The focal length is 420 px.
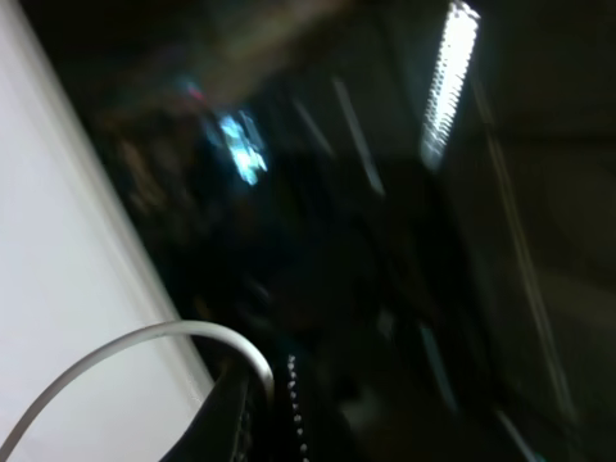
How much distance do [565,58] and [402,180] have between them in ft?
3.316

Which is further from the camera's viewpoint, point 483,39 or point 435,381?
point 435,381

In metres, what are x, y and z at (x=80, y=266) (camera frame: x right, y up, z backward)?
(-0.277, -0.043, -0.482)

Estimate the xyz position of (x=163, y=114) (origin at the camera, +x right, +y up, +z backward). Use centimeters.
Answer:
(-73.1, 58.7, -204.8)

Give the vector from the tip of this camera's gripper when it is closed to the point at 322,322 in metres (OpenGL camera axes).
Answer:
(0.093, -0.529, -2.488)

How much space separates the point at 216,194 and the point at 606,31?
1768mm

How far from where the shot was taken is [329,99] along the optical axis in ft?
7.566

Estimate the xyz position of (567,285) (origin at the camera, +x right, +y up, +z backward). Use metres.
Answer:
(1.347, -0.285, -2.289)

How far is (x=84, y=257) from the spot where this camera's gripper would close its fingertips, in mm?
467

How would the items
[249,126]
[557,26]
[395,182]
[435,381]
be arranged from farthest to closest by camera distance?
[435,381] → [395,182] → [249,126] → [557,26]

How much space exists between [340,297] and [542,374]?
4.664 feet

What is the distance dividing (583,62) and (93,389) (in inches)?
77.50

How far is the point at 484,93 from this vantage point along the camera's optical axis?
2068 millimetres

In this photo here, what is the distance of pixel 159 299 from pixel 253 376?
491 mm

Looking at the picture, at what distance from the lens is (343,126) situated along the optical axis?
7.749 ft

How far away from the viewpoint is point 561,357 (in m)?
2.608

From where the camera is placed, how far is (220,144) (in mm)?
2165

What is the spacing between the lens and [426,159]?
2.553m

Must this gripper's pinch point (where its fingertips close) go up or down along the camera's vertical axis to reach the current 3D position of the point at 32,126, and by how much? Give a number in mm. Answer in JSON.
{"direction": "up", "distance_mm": 153}

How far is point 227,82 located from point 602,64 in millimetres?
1565

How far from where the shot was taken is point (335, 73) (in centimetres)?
228.8

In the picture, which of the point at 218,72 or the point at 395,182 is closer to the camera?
the point at 218,72

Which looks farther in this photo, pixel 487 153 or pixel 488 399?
pixel 488 399

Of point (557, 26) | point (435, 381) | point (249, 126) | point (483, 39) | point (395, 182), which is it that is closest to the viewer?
point (557, 26)

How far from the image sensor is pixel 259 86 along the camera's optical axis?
218.7 centimetres

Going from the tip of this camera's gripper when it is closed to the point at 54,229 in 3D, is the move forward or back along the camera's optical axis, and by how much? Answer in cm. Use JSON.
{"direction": "forward", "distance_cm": 37.3}

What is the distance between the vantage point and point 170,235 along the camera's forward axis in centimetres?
219.4
